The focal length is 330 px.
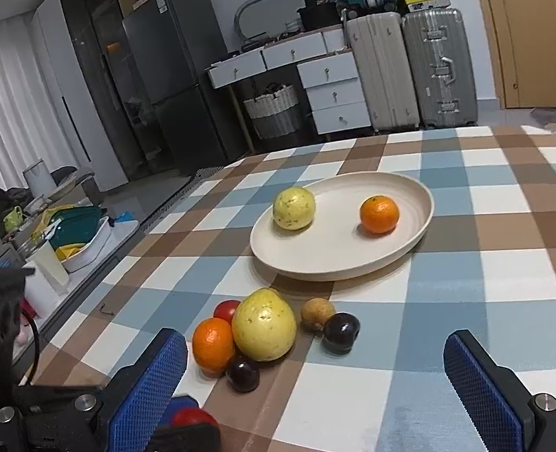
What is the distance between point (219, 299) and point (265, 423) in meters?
0.155

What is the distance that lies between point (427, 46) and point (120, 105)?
2517 mm

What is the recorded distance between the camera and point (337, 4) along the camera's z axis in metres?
1.632

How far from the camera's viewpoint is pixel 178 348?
0.107m

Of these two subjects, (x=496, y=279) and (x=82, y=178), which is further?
(x=82, y=178)

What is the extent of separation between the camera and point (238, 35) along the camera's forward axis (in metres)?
2.284

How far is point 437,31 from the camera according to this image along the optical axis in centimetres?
138.1

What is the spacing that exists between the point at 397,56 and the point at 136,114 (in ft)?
7.184

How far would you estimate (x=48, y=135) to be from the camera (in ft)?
9.489

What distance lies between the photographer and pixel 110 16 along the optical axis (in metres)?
2.117

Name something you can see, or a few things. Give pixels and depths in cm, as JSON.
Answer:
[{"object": "checked tablecloth", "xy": [541, 270], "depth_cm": 20.9}]

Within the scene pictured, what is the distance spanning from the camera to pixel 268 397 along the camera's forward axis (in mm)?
211

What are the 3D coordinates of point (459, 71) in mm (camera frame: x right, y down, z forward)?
(953, -862, 1452)

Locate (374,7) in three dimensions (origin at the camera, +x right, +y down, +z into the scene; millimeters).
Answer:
(499, -1247, 1514)

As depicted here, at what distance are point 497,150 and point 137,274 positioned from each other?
0.569 meters

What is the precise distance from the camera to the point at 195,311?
1.066 ft

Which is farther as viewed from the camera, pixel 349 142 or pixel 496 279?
pixel 349 142

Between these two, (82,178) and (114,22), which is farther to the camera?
(114,22)
